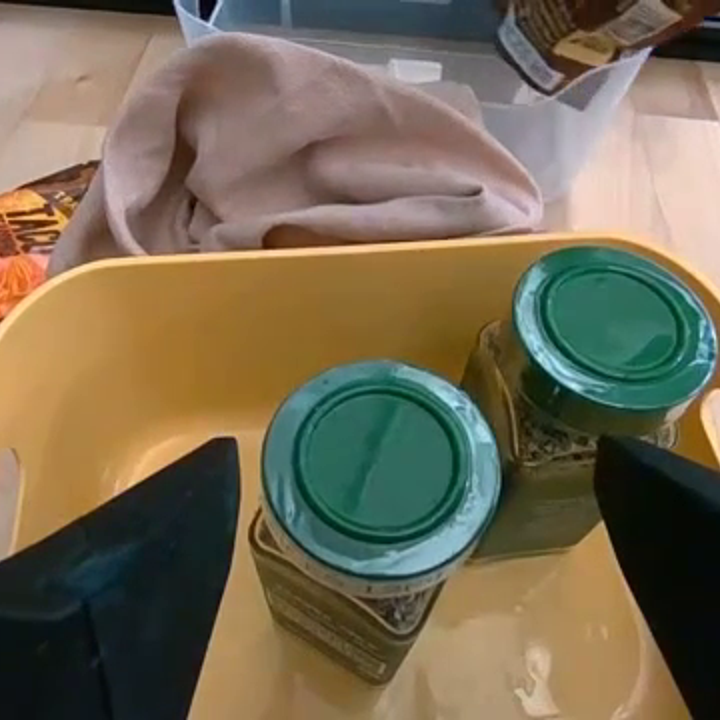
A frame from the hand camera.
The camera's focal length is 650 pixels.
The gripper's remaining advance to be level with the yellow tray at (145, 301) is 0.087m.
In the gripper frame, the vertical correction needed to align with the yellow tray at (145, 301) is 0.006m up.
